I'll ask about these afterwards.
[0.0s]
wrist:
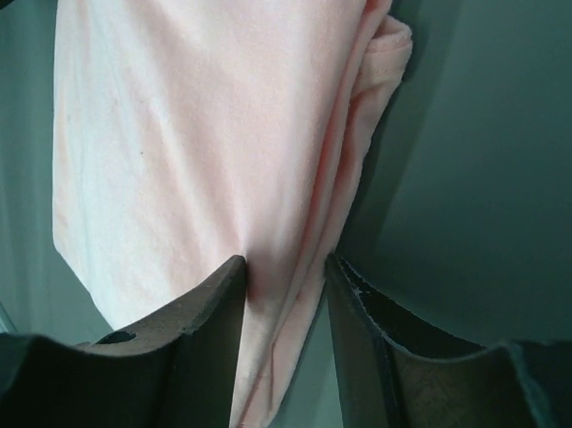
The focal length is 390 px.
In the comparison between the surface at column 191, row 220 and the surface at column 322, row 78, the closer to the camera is the surface at column 322, row 78.
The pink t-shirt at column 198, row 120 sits 5.7 inches from the camera.
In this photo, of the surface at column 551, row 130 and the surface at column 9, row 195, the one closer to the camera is the surface at column 551, row 130.
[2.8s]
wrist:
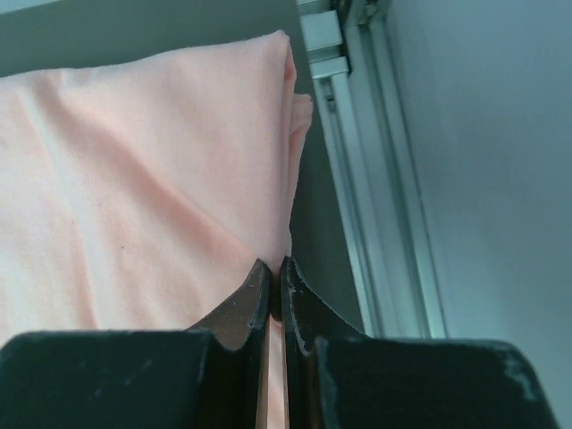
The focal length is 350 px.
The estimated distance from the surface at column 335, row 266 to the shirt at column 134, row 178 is 4.5 inches.
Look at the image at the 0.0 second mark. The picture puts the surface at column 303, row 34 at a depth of 4.3 inches.
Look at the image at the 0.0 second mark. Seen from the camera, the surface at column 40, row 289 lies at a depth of 17.6 inches.
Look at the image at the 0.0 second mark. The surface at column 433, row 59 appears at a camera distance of 4.5 inches.
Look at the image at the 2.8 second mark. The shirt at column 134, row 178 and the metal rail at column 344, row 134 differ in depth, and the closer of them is the shirt.
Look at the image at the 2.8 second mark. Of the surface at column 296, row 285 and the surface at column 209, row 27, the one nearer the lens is the surface at column 296, row 285.
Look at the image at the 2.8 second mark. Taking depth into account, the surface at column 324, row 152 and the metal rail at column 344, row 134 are 0.7 inches apart.
